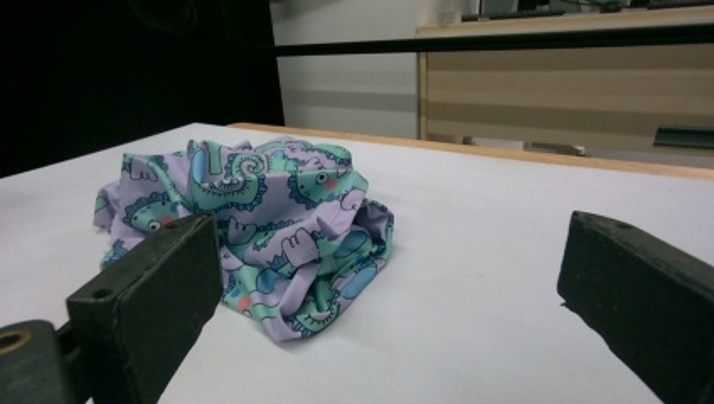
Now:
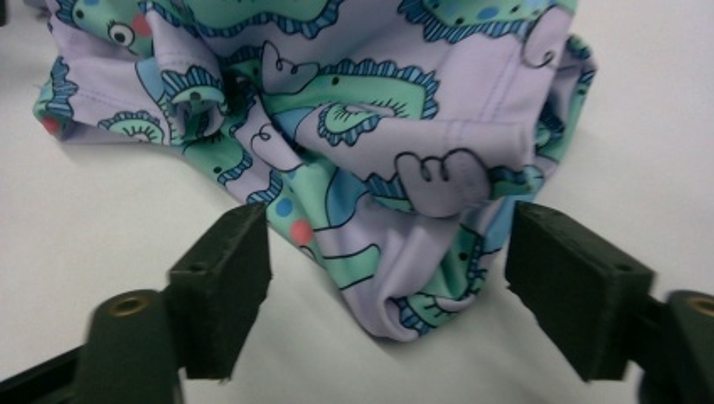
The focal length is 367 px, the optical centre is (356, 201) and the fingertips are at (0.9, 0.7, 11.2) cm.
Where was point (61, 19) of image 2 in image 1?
[124, 221]
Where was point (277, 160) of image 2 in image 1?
[231, 265]
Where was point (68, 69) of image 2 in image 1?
[123, 243]
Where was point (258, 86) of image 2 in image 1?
[226, 241]
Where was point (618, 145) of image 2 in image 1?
[420, 251]
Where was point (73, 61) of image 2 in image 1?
[126, 239]
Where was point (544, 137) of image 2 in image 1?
[375, 247]
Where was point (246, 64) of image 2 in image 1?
[220, 230]
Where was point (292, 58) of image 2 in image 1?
[242, 221]
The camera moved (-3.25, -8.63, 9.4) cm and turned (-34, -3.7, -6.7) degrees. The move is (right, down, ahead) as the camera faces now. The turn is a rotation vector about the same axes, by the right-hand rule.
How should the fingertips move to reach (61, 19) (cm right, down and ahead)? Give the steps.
Match in image 1: (124, 221)
Lens distortion: small
With the camera's turn undone = (124, 221) rotated by (34, 3.7, 6.7) degrees = (131, -47)
Parallax in x = 131 - 61 = 70 px
Pixels from centre = 131 - 356 = -225 px
Depth = (focal length × move right - pixels from centre × move ahead) / parallax = (367 × (-3.25) - (-225) × 9.4) / 70 = (-1192.75 - (-2115)) / 70 = 922.25 / 70 = 13.2 cm
Right of the camera = (x - centre x) × depth / focal length = (61 - 356) × 13.2 / 367 = -10.6 cm
Down from the camera = (y - centre y) × depth / focal length = (19 - 201) × 13.2 / 367 = -6.5 cm
Offset = (right, down, depth) - fingertips = (-10.6, -6.5, 13.2) - (0.9, 0.7, 11.2) = (-11.5, -7.2, 2.0) cm
Between the fingers? no
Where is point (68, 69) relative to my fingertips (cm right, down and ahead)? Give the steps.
Match in image 1: (123, 243)
Lens distortion: small
With the camera's turn undone = (123, 243) rotated by (34, 3.7, 6.7) degrees = (136, -18)
Parallax in y = -18 - 69 = -87 px
Pixels from centre = -18 - 201 = -219 px
Depth = (focal length × move down - pixels from centre × move ahead) / parallax = (367 × (-8.63) - (-219) × 9.4) / (-87) = (-3167.21 - (-2058.6)) / (-87) = -1108.61 / (-87) = 12.7 cm
Right of the camera ≈ -10.1 cm
Down from the camera ≈ -4.6 cm
Offset = (right, down, depth) - fingertips = (-10.1, -4.6, 12.7) - (0.9, 0.7, 11.2) = (-11.0, -5.3, 1.5) cm
Between the fingers? no
